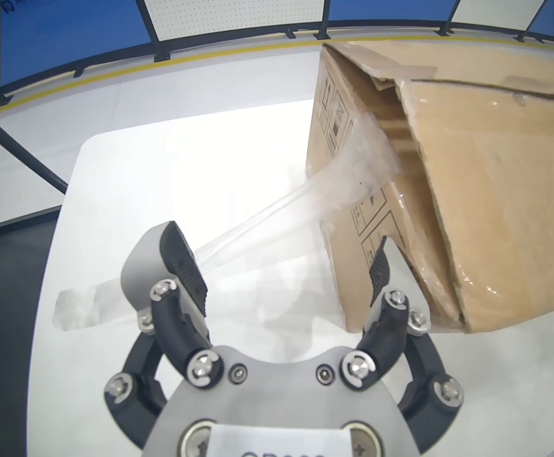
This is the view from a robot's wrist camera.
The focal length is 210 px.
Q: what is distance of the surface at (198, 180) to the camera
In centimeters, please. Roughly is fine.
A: 31 cm
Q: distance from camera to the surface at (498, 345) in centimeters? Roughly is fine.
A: 21 cm
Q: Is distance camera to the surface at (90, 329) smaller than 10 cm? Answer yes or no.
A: no
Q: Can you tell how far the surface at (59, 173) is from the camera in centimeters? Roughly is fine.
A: 110 cm
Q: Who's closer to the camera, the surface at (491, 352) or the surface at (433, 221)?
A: the surface at (433, 221)
